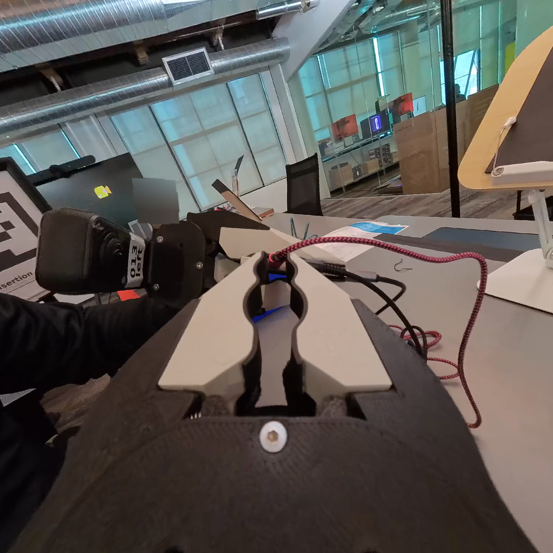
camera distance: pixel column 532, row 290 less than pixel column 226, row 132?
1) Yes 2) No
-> 1
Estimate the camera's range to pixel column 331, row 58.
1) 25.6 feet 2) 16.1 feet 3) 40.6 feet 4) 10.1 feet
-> 2
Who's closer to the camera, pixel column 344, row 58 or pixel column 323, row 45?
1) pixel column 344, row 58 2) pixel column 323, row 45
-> 2
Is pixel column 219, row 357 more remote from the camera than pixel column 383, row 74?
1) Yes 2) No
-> 2
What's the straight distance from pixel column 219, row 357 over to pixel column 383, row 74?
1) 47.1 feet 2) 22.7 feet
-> 2
